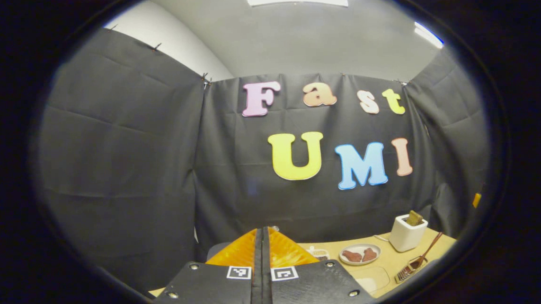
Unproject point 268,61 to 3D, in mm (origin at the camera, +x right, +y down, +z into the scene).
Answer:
(-16, -2185, 2692)

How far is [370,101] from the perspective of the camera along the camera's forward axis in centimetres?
97.7

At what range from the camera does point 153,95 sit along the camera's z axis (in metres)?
0.687

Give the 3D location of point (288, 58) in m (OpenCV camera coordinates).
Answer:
(0.392, -2.161, 2.516)

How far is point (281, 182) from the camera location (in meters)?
0.892

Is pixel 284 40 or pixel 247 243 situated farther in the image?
pixel 284 40

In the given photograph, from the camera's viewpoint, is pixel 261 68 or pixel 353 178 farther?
pixel 261 68

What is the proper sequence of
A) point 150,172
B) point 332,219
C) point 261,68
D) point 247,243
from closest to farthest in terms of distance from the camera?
point 247,243 < point 150,172 < point 332,219 < point 261,68

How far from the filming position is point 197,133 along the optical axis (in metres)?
1.085

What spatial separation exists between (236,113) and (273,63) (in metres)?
2.466

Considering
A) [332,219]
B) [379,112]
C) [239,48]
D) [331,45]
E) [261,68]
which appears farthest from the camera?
[261,68]

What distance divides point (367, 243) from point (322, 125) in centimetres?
89.5

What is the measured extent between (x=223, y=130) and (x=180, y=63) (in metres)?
0.807

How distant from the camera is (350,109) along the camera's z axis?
980 mm

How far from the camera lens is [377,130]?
898 millimetres

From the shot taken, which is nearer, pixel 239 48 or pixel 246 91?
pixel 246 91

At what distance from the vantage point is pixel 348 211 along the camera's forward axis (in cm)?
78.9

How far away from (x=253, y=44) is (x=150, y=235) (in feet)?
10.923

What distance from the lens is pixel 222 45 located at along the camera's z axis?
2.163m

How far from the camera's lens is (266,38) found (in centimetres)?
199.3

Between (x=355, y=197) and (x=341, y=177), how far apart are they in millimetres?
185

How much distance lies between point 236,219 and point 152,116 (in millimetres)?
910

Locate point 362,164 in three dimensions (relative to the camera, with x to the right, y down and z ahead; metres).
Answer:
(0.599, 0.090, 0.848)
